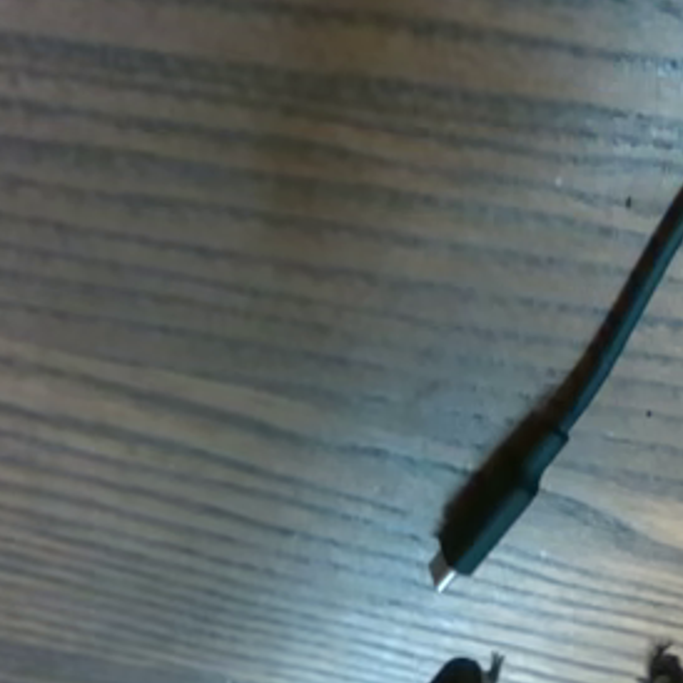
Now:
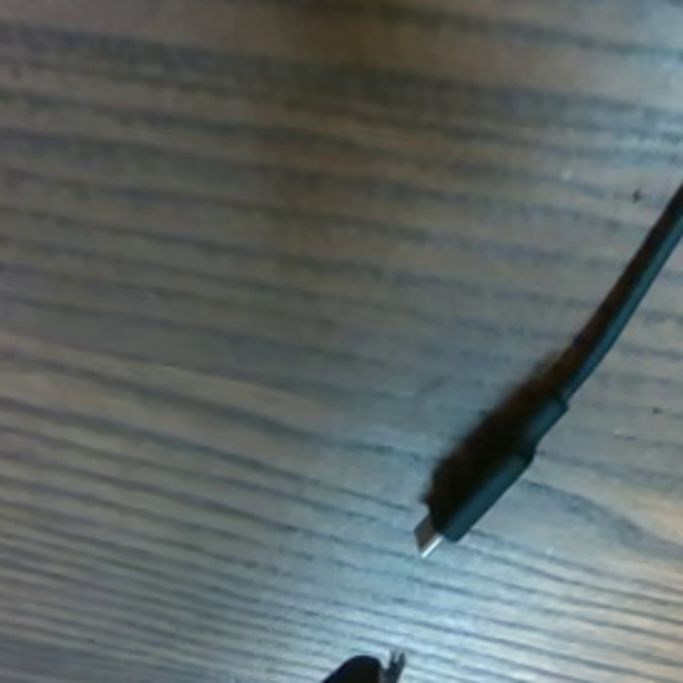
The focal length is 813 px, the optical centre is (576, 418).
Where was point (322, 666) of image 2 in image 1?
[320, 669]
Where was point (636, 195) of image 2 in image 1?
[629, 201]
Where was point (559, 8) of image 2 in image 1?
[551, 16]
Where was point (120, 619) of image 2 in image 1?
[117, 622]
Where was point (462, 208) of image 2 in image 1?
[456, 213]
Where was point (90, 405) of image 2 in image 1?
[88, 409]
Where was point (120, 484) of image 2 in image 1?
[117, 488]
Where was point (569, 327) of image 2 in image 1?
[562, 332]
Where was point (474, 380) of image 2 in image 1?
[469, 384]
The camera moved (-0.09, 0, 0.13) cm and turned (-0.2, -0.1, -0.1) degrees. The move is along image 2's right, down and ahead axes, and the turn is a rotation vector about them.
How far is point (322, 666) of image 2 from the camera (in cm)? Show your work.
Same point in image 1: (320, 669)
Lens distortion: small
Without the rotation = (320, 669) rotated by (0.2, 0.1, 0.1) degrees = (321, 665)
Shift in x = 321 - 322 = -1 px, too small to triangulate
Estimated depth ≈ 18.3 cm
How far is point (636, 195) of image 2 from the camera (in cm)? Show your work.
Same point in image 1: (629, 201)
Lens distortion: small
Without the rotation = (629, 201) rotated by (0.2, 0.1, 0.1) degrees = (631, 198)
Shift in x = 631 - 636 = -5 px, too small to triangulate
Estimated depth ≈ 14.1 cm
